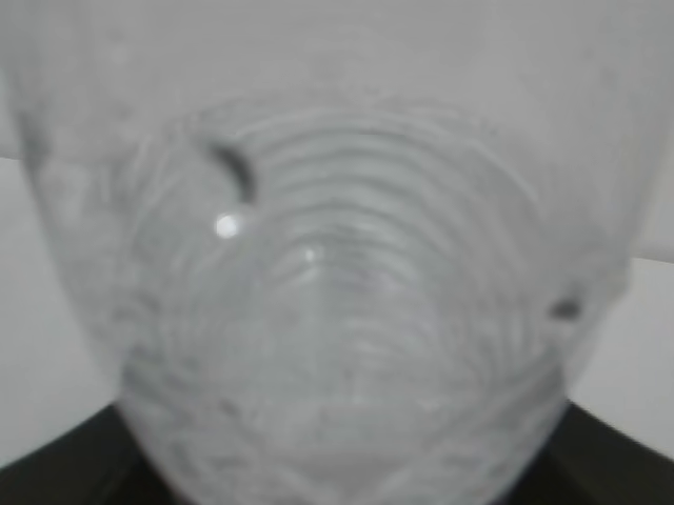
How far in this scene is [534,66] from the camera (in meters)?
0.373

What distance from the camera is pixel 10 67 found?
46.8 centimetres

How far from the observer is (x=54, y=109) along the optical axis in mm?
481

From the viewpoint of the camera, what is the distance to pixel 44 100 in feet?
1.572

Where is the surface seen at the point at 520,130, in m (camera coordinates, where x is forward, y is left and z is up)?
(0.403, -0.141, 0.080)

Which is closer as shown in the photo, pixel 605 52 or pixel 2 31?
pixel 605 52

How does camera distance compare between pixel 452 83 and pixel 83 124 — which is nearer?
pixel 452 83

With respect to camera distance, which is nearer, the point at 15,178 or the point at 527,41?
the point at 527,41

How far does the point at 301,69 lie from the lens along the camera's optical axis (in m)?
0.416

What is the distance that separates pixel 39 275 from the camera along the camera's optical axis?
0.395 m

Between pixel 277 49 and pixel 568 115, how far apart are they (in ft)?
0.749

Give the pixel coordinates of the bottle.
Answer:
[337,304]

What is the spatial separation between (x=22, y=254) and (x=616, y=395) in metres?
0.440

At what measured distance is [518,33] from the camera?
36.3 centimetres

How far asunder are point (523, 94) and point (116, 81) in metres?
0.343

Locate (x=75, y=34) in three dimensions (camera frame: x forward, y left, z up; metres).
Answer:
(0.441, 0.223, 0.169)

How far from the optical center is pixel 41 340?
343 mm
